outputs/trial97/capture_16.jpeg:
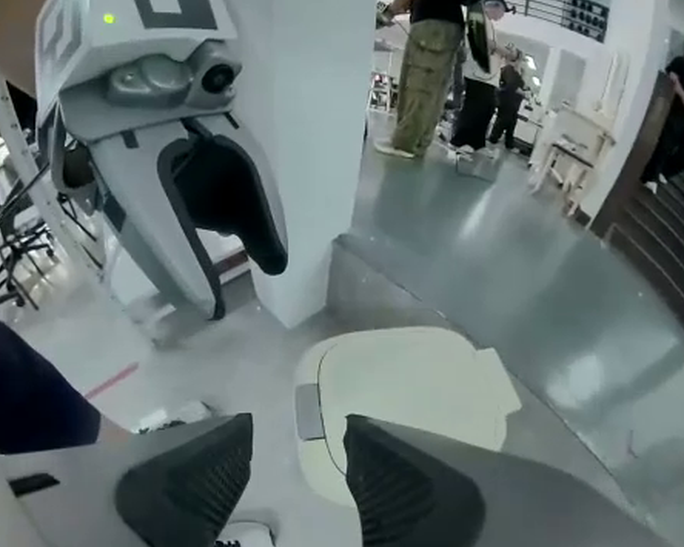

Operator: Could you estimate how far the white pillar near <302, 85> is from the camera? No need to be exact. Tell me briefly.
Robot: About 0.37 m.
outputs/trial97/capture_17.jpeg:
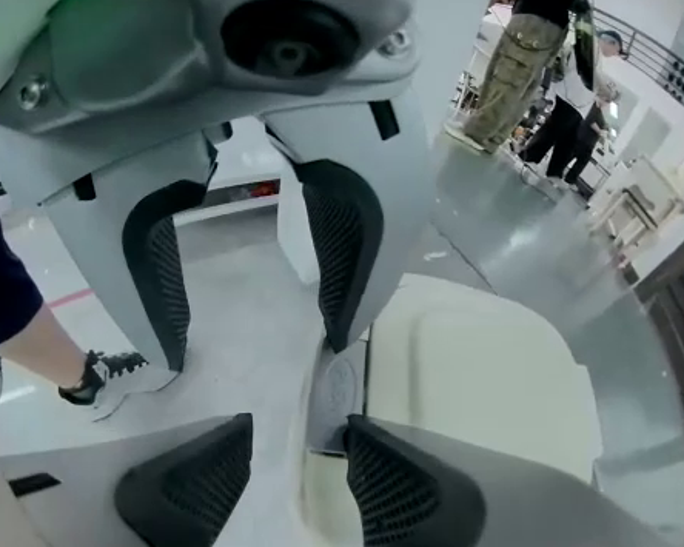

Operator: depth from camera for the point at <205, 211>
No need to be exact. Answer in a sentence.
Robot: The point at <205, 211> sits about 0.61 m away.
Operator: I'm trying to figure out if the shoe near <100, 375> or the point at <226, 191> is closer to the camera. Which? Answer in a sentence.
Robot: The nearer one is the shoe near <100, 375>.
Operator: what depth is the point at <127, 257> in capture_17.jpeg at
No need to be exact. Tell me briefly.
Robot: Roughly 0.07 m from the viewpoint.
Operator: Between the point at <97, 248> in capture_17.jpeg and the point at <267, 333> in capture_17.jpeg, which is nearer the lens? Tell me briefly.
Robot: Going with the point at <97, 248> in capture_17.jpeg.
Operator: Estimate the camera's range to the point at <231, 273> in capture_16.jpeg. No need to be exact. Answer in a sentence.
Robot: It's roughly 0.78 m from the lens.
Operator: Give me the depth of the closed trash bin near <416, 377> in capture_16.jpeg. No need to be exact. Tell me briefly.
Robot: About 0.29 m from the camera.
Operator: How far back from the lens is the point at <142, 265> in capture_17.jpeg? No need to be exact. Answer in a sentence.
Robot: It's 0.07 m away.
